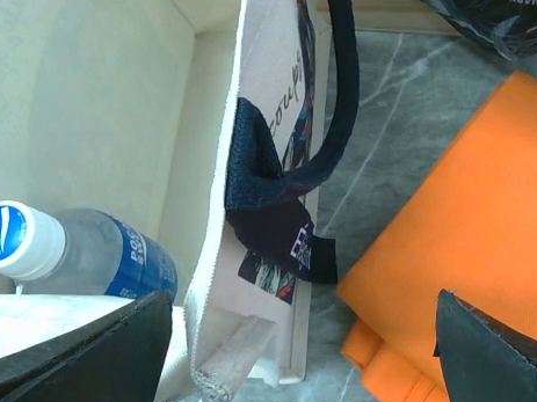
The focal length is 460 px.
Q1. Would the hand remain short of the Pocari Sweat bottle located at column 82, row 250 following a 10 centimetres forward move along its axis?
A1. no

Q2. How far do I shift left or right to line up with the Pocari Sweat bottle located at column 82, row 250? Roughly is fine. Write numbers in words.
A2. eleven centimetres to the left

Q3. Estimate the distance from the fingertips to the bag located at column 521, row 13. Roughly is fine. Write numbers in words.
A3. twenty-nine centimetres

